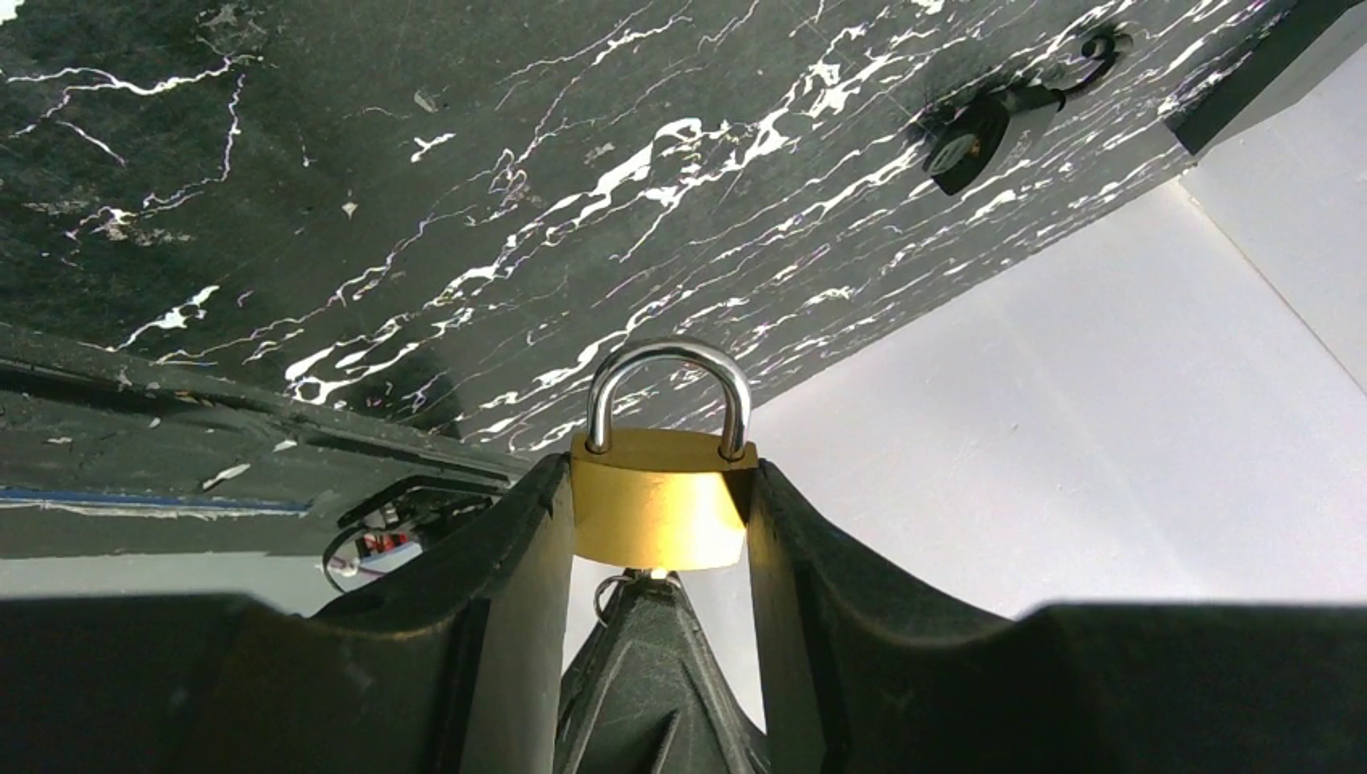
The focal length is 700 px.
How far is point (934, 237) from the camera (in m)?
0.533
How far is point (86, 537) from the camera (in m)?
0.334
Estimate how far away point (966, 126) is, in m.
0.357
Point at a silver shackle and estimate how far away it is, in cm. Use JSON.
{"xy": [652, 350], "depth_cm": 13.3}
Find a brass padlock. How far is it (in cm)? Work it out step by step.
Location: (656, 479)
Edges: (571, 454), (756, 454)
Size in the image = 756 − 571 = 185 px
Real size ≈ 3.8 cm
Distance from the camera = focal length × real size / size in the image = 700 × 3.8 / 185 = 14.4 cm
